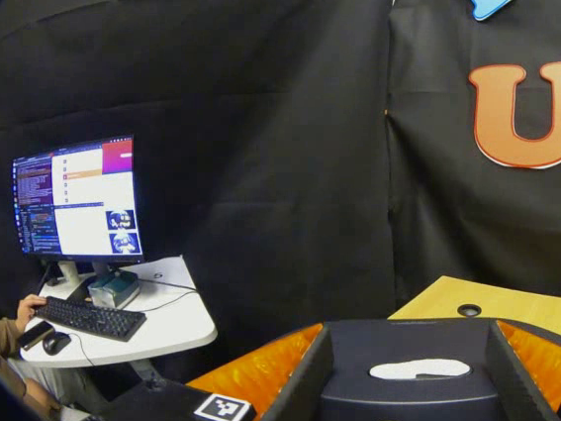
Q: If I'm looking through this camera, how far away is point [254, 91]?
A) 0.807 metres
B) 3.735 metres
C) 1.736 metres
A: A
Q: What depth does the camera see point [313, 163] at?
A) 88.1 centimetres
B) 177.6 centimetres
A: A
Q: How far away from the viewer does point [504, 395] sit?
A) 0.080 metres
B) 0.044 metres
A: A
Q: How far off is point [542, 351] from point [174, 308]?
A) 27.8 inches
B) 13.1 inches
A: A
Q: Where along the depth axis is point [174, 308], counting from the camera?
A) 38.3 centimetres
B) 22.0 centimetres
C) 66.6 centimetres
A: C
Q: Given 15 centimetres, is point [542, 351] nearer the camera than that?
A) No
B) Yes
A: B
